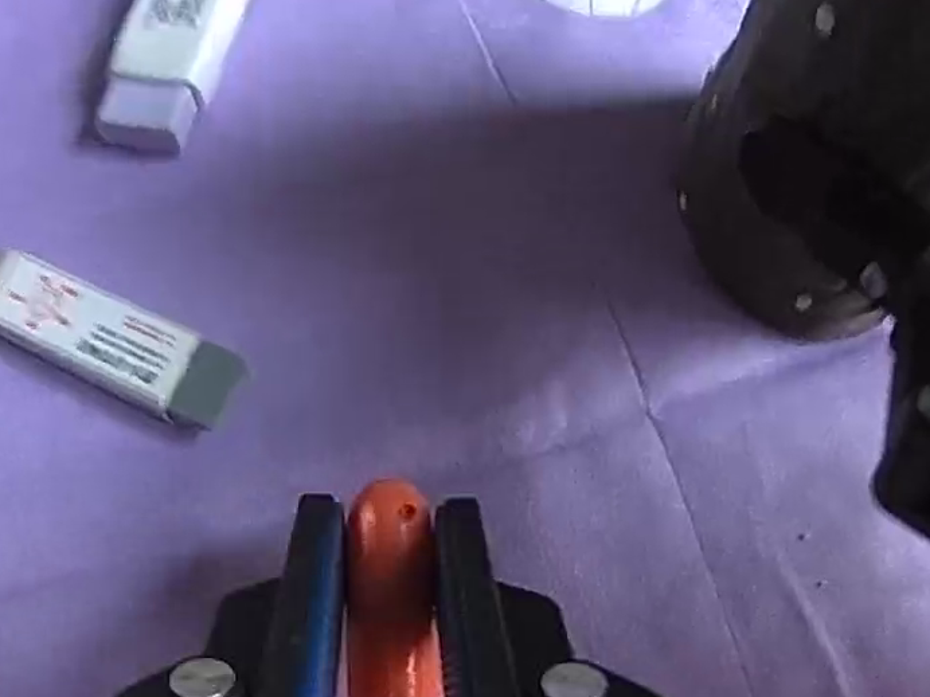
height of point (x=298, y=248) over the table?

approx. 0.0 cm

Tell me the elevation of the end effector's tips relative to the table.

approx. 1.5 cm

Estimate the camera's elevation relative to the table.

approx. 14.8 cm

